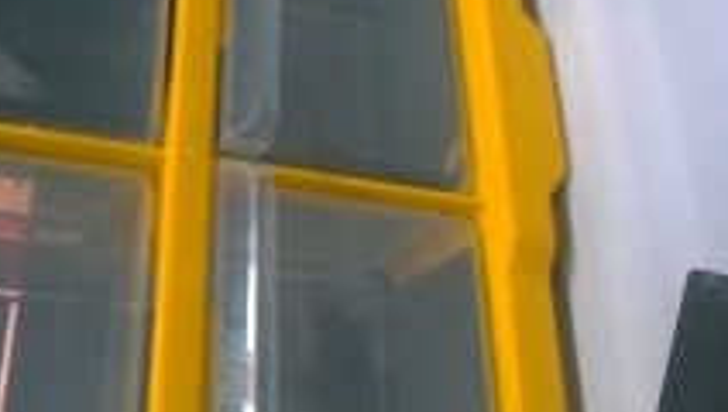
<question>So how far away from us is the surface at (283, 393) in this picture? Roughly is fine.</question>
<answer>I'd say 19 centimeters.</answer>
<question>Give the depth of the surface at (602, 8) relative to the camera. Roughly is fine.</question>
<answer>The depth is 24 centimeters.</answer>
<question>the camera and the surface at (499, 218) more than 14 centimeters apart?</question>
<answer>yes</answer>
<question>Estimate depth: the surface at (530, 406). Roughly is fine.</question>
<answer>It's roughly 20 centimeters from the lens.</answer>
